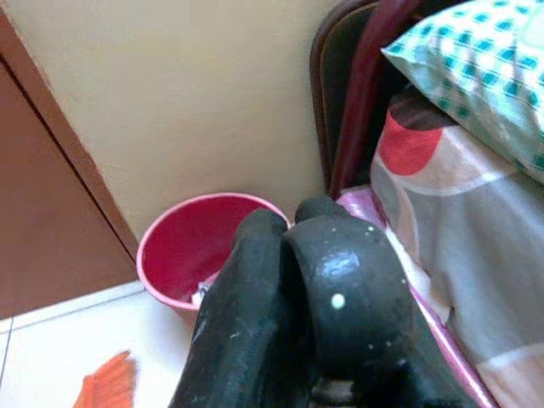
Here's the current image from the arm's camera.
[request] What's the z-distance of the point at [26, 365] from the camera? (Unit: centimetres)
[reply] The point at [26, 365] sits about 79.1 centimetres away.
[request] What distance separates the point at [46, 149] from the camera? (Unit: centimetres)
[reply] Approximately 59.5 centimetres.
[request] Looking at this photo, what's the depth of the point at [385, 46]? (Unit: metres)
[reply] Looks like 0.473 metres.
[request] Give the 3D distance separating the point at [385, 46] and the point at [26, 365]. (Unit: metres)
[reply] About 0.989 metres.
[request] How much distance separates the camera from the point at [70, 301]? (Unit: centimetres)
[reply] Approximately 88.6 centimetres.
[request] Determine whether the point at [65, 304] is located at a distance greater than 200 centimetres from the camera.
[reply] nope
